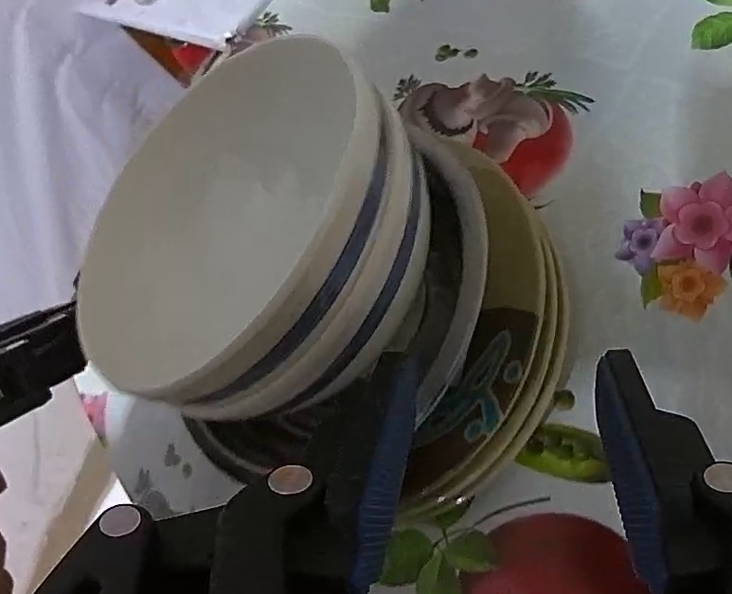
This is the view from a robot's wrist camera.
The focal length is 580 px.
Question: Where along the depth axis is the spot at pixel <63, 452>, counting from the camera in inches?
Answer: ~51.6in

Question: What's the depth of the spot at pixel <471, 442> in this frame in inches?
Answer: ~6.5in

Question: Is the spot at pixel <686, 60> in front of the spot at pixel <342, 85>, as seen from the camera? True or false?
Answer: false

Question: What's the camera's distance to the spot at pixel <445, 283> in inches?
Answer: ~6.1in

